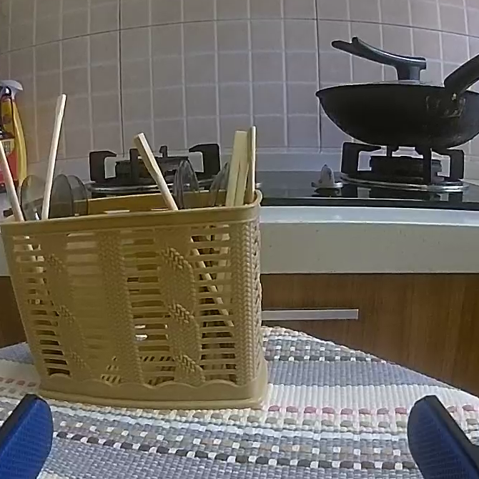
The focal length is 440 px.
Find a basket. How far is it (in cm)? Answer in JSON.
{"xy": [137, 299], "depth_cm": 28.6}
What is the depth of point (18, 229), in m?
0.279
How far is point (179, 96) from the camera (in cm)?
92.5
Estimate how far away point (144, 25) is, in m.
0.871
